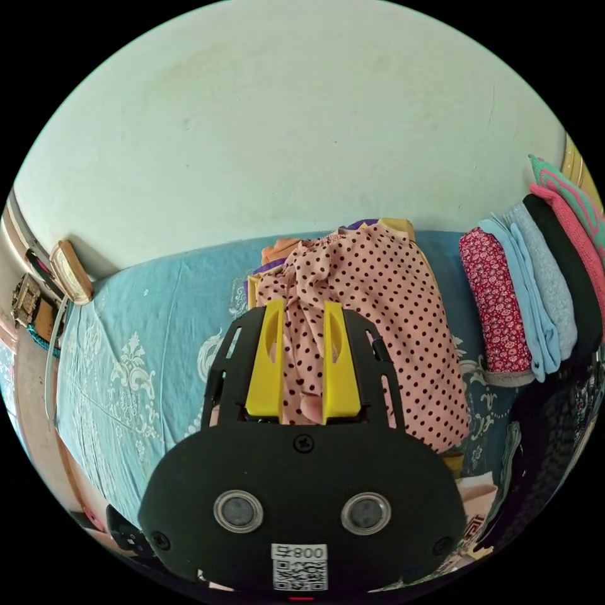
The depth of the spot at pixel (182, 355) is thirty-eight centimetres.
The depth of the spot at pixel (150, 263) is fifty-six centimetres.
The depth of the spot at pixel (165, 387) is thirty-four centimetres.
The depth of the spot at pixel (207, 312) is forty-three centimetres.
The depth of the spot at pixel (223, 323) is forty-one centimetres.
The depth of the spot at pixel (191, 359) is thirty-seven centimetres.
